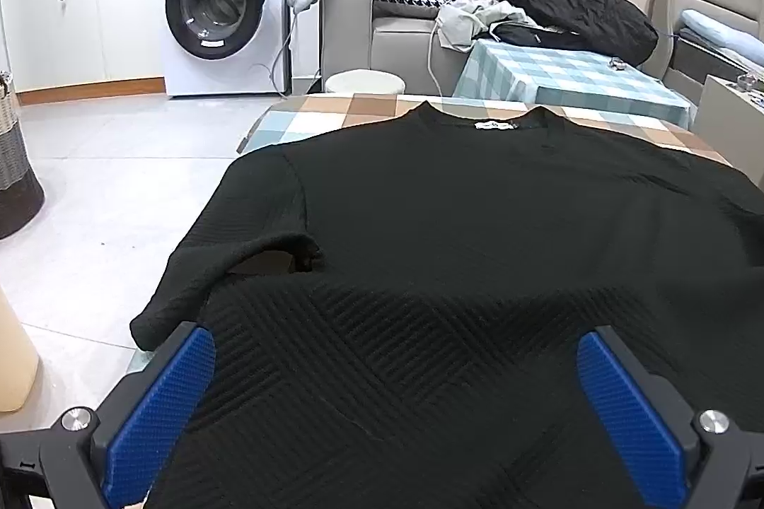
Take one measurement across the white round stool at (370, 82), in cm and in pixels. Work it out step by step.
True size ≈ 30.9 cm
Edges: (325, 82), (404, 82)
Size in the image = 404 - 325 = 79 px
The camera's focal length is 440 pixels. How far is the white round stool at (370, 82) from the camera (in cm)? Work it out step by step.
Depth = focal length · true size / size in the image = 440 · 30.9 / 79 = 172.1 cm
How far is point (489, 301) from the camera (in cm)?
30.9
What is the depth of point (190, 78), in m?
2.00
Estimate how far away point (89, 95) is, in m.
2.10
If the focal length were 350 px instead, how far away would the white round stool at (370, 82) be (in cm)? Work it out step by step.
Depth = focal length · true size / size in the image = 350 · 30.9 / 79 = 136.9 cm
